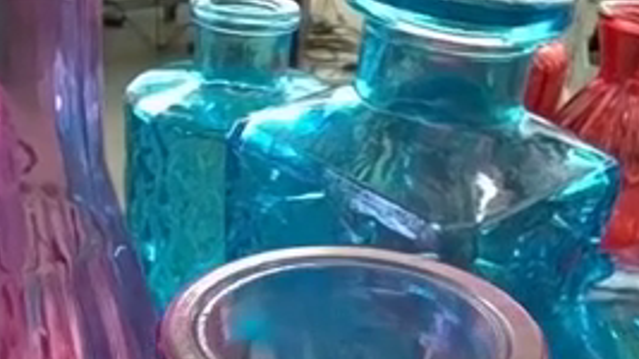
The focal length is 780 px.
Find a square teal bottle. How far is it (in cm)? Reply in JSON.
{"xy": [408, 163], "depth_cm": 15.0}
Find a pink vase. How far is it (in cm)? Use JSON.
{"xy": [17, 345], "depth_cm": 10.6}
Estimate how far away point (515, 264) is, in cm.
14.8
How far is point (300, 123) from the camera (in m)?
0.16
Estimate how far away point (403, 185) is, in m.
0.15
